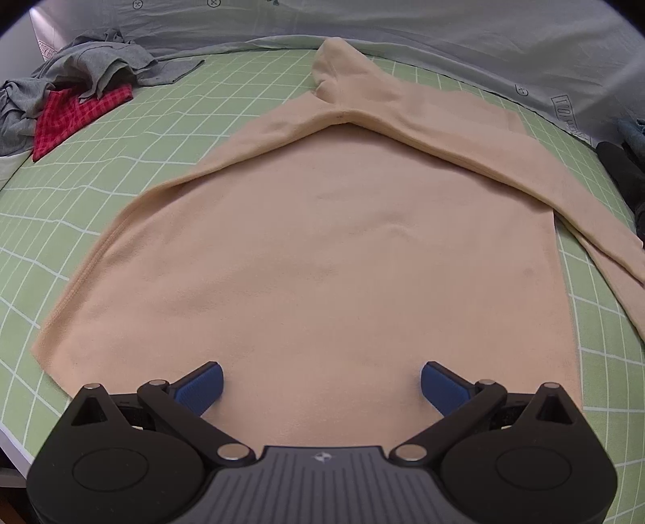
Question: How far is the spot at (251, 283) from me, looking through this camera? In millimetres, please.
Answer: 171

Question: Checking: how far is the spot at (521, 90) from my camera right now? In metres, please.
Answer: 0.348

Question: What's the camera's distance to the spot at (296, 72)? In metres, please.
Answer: 0.344

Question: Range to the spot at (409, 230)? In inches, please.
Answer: 7.6

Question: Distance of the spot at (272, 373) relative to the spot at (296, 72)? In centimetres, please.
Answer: 40.3

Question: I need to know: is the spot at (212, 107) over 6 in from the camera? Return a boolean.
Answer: True

